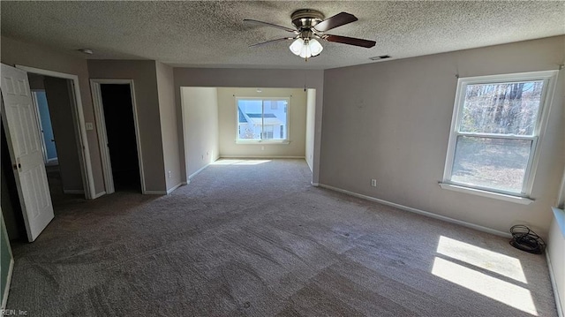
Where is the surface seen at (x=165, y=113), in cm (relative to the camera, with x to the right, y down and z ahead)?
(-211, -81, 427)

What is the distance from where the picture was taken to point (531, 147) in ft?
8.93

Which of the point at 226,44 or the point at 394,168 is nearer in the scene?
the point at 226,44

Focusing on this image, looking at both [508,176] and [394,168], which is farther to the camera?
[394,168]

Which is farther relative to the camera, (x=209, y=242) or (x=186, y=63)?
(x=186, y=63)

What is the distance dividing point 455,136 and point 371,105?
131 centimetres

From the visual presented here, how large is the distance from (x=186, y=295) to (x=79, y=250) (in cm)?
153

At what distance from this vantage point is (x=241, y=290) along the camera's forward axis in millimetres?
2039

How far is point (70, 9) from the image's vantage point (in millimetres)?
1945

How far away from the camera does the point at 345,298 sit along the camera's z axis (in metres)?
1.97

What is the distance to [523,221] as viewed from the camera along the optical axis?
2.84 metres

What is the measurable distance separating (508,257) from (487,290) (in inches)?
32.2

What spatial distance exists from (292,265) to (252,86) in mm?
3420

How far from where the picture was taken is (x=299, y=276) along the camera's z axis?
2219mm

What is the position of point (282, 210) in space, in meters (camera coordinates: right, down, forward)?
(0.01, 0.82, 3.70)

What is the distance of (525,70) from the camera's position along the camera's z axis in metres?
2.66

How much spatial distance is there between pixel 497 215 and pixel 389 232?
1.36 metres

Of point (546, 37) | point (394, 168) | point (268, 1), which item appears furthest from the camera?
point (394, 168)

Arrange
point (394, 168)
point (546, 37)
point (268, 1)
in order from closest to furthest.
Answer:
point (268, 1) → point (546, 37) → point (394, 168)

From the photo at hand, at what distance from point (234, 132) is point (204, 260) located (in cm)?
567

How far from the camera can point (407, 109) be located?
3.62 meters

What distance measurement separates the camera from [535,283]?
2180 millimetres

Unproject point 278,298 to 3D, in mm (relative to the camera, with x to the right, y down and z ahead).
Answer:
(-33, 1163, 1967)
